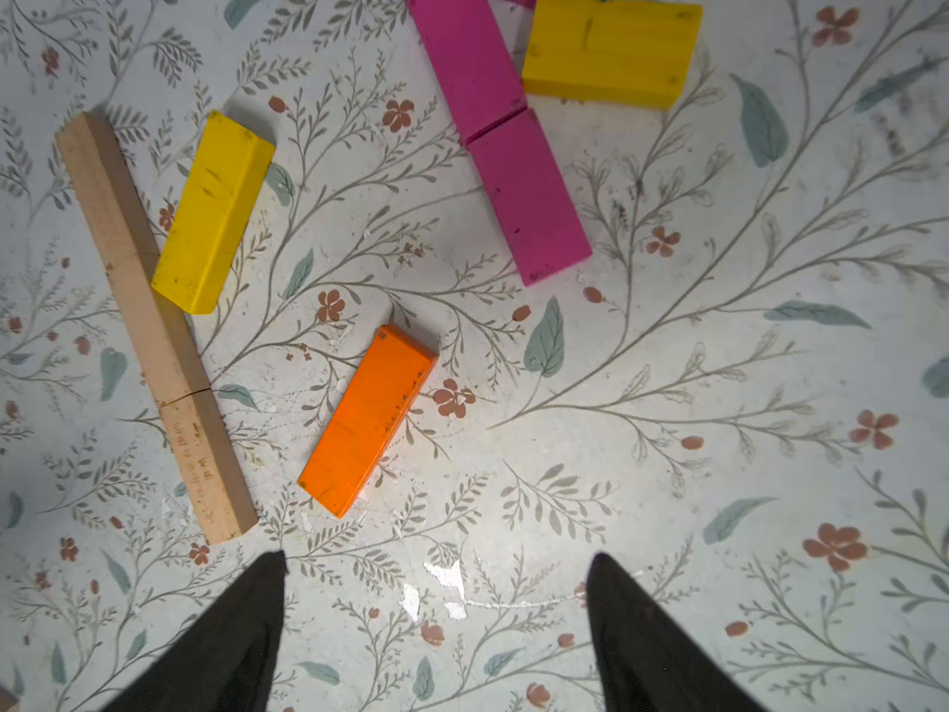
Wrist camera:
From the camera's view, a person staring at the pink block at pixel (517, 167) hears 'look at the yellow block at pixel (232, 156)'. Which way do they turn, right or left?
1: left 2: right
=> 1
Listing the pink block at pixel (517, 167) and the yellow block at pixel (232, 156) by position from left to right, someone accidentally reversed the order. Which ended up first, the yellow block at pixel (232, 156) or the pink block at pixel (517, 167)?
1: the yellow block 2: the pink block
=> 2
